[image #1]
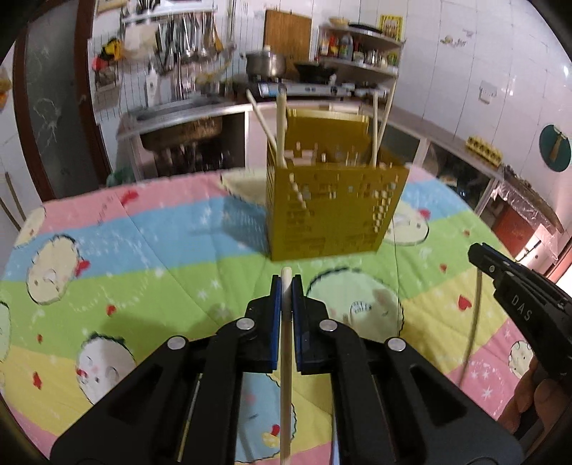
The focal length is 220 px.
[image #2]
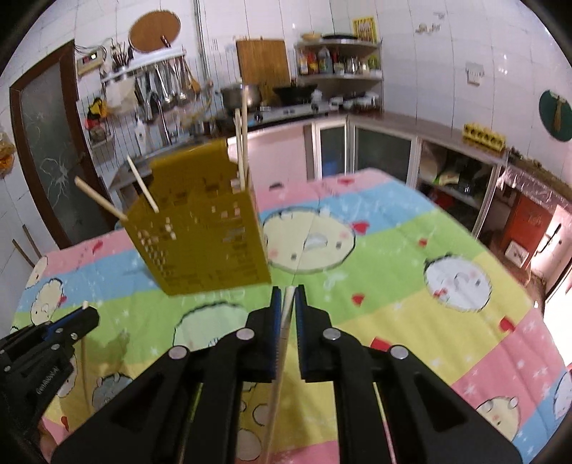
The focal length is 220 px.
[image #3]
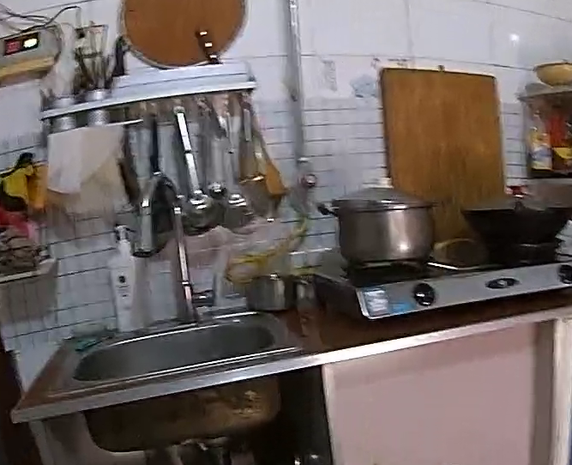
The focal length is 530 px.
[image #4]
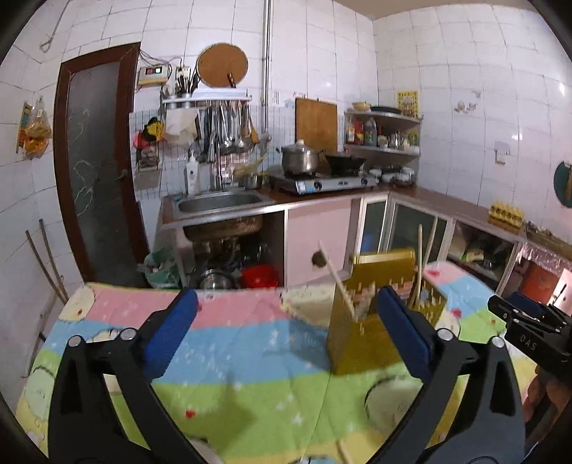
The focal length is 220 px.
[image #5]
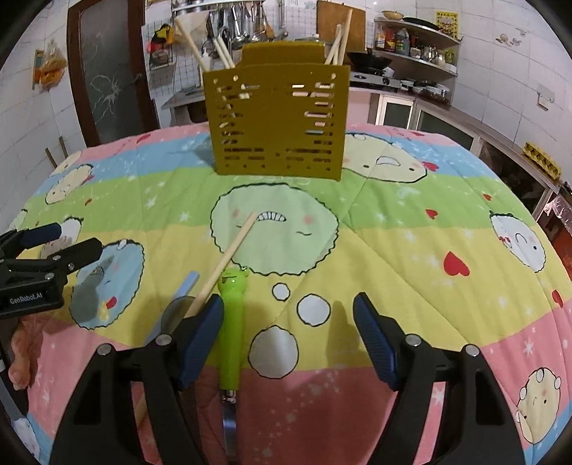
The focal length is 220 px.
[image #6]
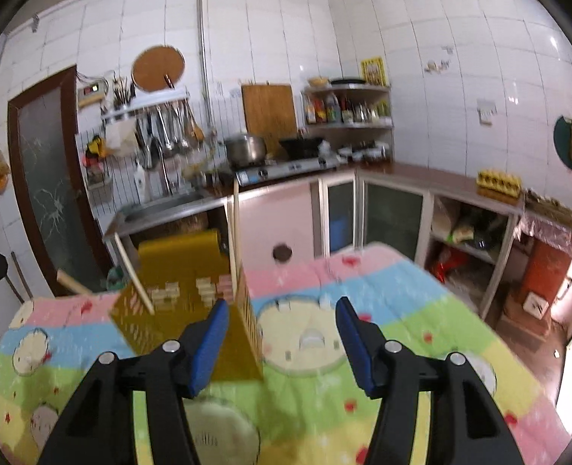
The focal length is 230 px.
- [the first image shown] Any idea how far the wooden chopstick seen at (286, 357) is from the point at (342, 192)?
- 166 millimeters
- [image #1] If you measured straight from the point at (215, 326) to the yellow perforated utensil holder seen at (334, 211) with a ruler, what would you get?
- 172 millimeters
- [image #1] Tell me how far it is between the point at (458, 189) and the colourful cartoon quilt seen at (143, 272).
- 1531 millimeters
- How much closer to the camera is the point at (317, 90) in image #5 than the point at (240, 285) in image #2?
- 85 millimeters
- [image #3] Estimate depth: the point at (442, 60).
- 1654 millimeters
